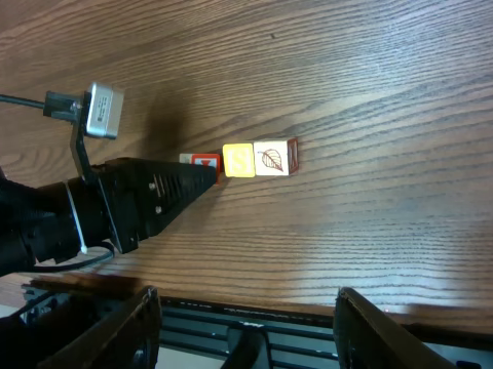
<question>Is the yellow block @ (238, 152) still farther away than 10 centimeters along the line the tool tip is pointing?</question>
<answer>yes</answer>
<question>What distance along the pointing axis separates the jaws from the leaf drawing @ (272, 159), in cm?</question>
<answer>about 19 centimeters</answer>
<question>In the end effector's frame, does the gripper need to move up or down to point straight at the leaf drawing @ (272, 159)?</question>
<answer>down</answer>
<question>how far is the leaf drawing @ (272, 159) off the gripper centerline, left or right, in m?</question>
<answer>right by 0.02 meters</answer>
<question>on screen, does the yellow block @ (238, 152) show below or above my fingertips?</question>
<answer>above</answer>
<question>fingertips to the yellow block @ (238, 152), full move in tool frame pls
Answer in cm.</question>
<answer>left by 1 centimeter; down by 3 centimeters; forward by 21 centimeters</answer>
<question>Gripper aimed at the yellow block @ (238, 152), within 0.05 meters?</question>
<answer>yes</answer>
